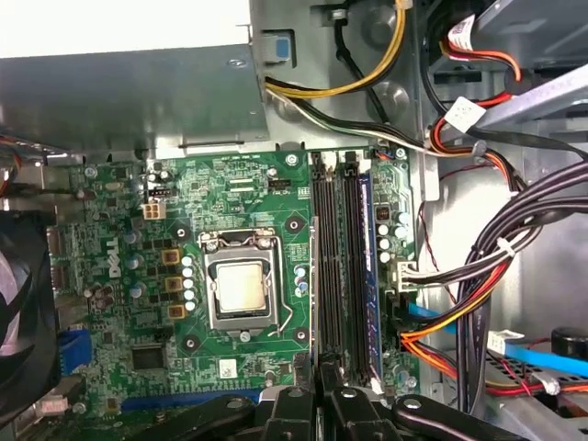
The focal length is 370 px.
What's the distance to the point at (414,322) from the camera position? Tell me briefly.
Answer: 21.4 cm from the camera.
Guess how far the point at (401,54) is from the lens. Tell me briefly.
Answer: About 25.1 cm from the camera.
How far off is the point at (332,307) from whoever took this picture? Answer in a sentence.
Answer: The camera is 24.1 cm from the point at (332,307).
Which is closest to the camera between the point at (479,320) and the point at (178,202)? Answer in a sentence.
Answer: The point at (479,320) sits closer.
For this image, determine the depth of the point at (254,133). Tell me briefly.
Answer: Close to 22.3 cm.
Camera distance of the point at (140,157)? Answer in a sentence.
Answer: It's 24.5 cm away.
